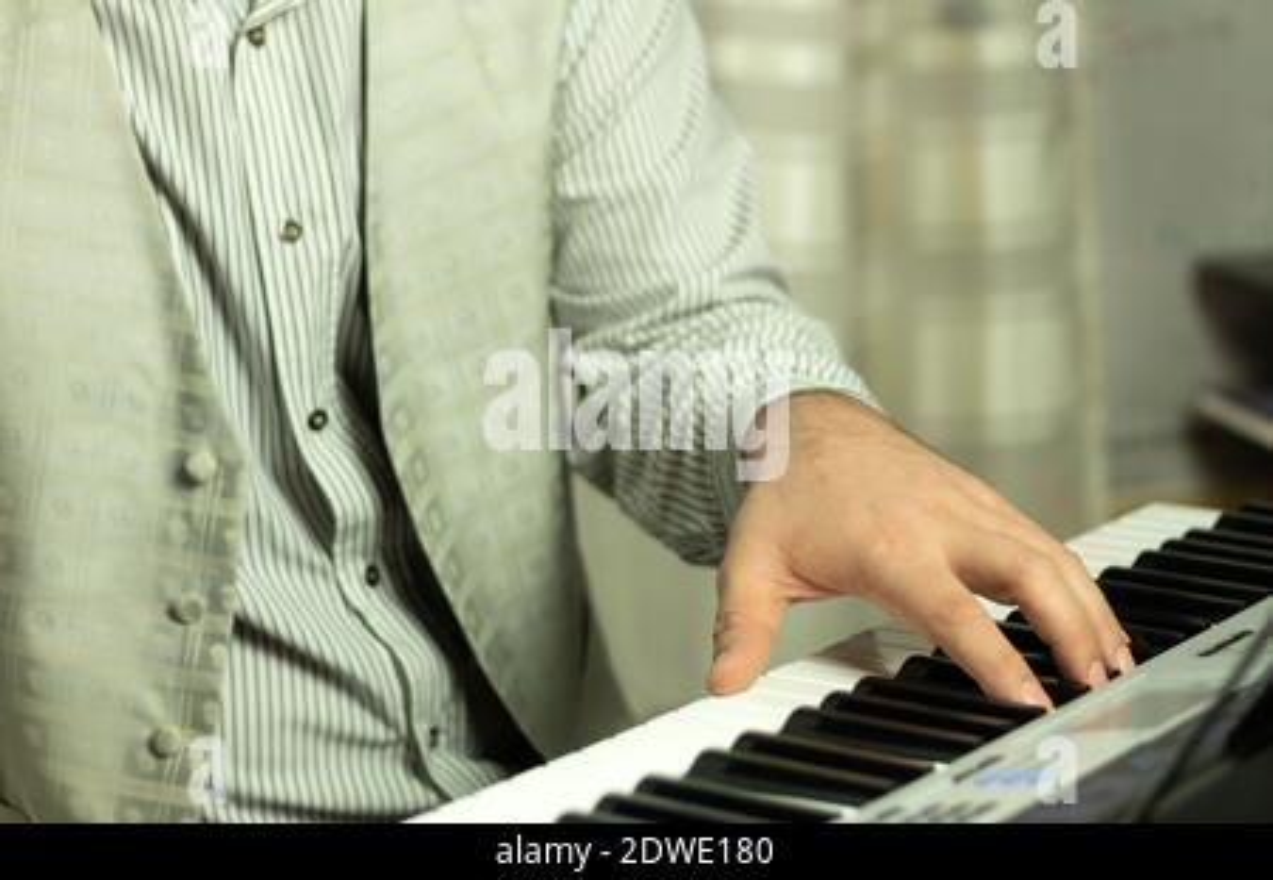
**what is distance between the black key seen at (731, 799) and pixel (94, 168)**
Roughly 1.7 ft in a straight line.

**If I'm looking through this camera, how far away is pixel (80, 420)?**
Estimated at 5.7 ft.

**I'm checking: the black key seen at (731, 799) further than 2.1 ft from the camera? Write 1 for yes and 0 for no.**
1

